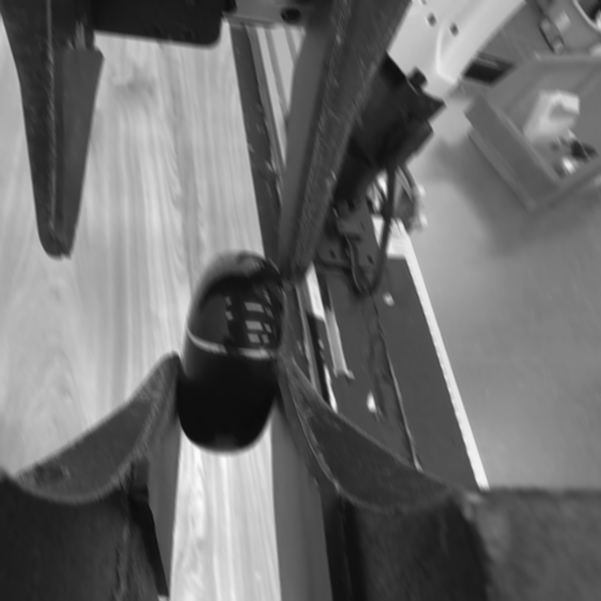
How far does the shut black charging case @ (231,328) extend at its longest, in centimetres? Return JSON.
{"result_cm": 4.5}
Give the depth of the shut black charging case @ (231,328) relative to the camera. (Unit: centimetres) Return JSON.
{"result_cm": 11.3}
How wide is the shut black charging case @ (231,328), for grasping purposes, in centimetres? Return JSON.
{"result_cm": 2.0}
